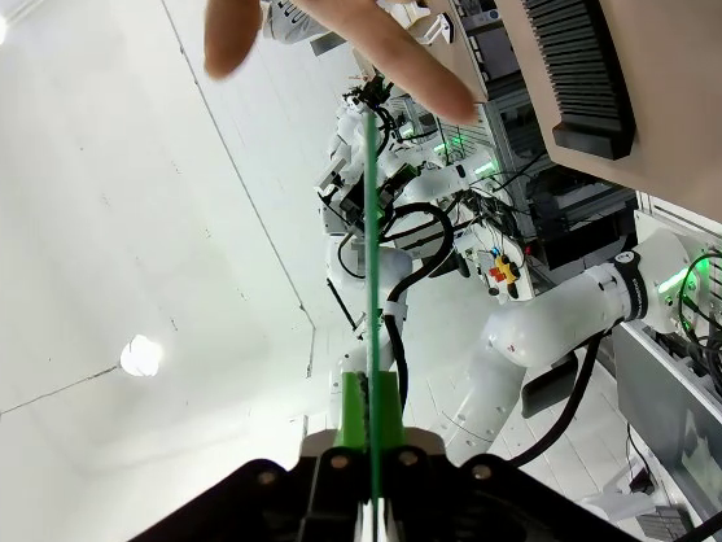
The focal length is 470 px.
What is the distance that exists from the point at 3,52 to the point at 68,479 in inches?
191.56

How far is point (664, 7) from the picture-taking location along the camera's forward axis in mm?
352

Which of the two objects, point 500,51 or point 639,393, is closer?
point 639,393

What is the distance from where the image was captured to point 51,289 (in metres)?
4.798

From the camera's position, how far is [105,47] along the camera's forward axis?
397.0 cm

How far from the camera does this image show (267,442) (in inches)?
155.60

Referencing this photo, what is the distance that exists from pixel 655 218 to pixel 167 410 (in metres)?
5.320

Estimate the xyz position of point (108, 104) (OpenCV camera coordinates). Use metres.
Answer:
(-2.663, -1.758, 4.211)

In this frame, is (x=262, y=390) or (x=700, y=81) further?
(x=262, y=390)

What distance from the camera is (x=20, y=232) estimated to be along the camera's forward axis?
176.11 inches

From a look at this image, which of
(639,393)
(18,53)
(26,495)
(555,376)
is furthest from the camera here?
(18,53)

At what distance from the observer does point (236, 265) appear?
5108 millimetres

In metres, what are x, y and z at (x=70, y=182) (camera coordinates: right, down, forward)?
(-3.213, -0.983, 4.415)

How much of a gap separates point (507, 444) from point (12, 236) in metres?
5.597

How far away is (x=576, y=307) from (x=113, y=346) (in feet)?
18.848

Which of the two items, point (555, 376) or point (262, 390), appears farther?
point (262, 390)

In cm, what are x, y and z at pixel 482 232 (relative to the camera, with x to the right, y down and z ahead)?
(64.8, -20.3, 241.9)

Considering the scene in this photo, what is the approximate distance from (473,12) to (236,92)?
3.466 m

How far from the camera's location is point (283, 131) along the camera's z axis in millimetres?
4640

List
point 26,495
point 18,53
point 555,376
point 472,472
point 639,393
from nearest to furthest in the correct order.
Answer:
point 472,472, point 639,393, point 555,376, point 26,495, point 18,53

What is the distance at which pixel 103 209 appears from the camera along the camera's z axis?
181.31 inches

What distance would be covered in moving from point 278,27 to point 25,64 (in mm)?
3899

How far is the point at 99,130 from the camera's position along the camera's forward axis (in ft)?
14.075
